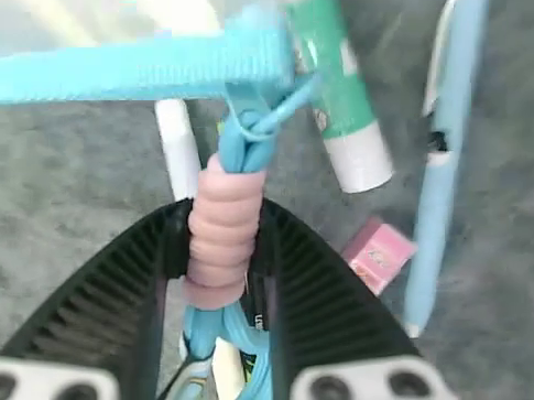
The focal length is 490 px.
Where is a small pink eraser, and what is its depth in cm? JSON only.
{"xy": [379, 255], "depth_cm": 18.4}
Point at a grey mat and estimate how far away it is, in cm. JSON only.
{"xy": [23, 191], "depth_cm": 19.2}
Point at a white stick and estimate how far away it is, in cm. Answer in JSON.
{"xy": [177, 147], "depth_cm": 18.2}
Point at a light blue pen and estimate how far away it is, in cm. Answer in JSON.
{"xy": [445, 136], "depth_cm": 18.3}
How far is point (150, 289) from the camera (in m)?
0.096
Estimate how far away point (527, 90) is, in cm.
18.7
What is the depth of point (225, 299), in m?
0.120
